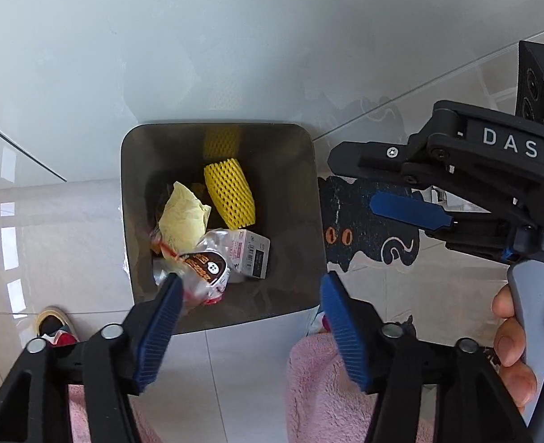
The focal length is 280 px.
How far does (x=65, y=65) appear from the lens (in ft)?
0.371

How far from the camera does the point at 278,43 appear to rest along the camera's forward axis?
0.142 meters

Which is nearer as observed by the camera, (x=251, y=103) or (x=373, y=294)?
(x=251, y=103)

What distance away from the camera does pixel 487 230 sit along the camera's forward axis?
128 millimetres

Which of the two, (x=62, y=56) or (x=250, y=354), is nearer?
(x=62, y=56)

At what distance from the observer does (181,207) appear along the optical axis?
31.0 cm

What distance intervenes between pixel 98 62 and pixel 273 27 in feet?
0.351

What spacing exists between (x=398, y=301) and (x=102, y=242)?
0.920m

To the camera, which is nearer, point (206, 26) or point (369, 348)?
point (369, 348)

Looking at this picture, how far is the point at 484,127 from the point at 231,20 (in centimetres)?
12.6

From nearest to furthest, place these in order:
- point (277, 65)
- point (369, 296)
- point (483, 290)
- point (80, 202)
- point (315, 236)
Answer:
point (277, 65) → point (315, 236) → point (80, 202) → point (369, 296) → point (483, 290)

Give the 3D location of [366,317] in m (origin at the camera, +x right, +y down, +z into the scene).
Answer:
(0.033, 0.034, 0.089)

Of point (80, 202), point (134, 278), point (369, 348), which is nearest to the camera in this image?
point (369, 348)

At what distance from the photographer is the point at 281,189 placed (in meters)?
0.348

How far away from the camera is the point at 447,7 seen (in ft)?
0.311

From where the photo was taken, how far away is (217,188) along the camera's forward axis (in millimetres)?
359

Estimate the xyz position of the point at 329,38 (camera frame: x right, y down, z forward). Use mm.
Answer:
(37, -109, 138)

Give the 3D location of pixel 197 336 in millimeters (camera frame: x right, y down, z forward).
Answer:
(-171, 273, 592)

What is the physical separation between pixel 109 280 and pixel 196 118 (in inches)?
17.75

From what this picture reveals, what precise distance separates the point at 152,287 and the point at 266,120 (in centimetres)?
21.1

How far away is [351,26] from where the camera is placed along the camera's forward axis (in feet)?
0.412

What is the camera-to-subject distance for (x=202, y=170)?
390 mm

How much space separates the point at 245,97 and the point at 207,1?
0.382 feet
